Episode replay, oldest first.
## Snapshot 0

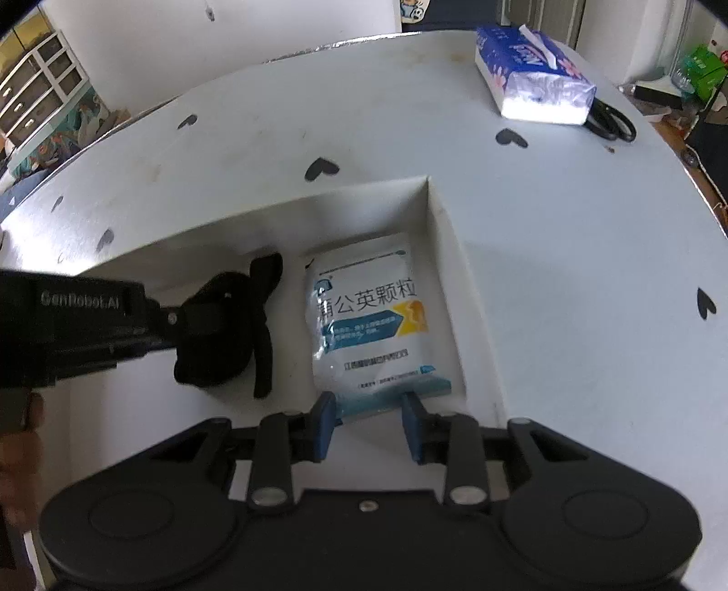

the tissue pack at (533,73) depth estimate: 19.6 centimeters
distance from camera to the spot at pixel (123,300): 9.7 centimeters
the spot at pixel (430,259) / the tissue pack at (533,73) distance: 18.7 centimeters
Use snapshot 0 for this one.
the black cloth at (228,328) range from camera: 17.5 centimeters
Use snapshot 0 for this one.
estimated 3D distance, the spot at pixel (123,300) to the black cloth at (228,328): 8.0 centimeters
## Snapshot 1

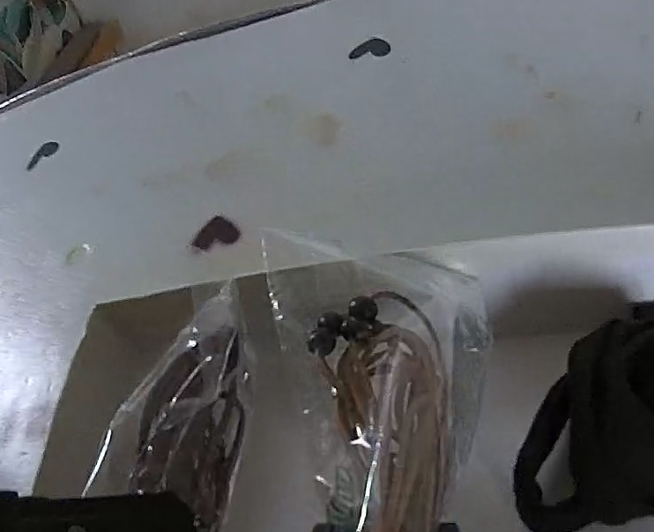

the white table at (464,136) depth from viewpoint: 32.7 centimeters
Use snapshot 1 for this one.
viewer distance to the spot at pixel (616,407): 17.3 centimeters
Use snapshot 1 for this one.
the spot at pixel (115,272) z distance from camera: 34.3 centimeters
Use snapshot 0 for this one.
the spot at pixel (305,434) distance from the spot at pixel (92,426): 22.1 centimeters
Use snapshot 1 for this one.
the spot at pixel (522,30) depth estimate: 38.3 centimeters
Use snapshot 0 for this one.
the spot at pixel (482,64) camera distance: 25.5 centimeters
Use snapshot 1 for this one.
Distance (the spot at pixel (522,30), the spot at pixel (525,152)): 12.3 centimeters
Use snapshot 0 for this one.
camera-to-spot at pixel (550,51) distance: 19.7 centimeters
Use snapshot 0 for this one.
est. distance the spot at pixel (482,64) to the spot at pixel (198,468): 37.3 centimeters
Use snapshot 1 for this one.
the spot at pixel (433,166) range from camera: 31.9 centimeters
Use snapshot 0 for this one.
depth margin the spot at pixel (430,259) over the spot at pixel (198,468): 13.4 centimeters
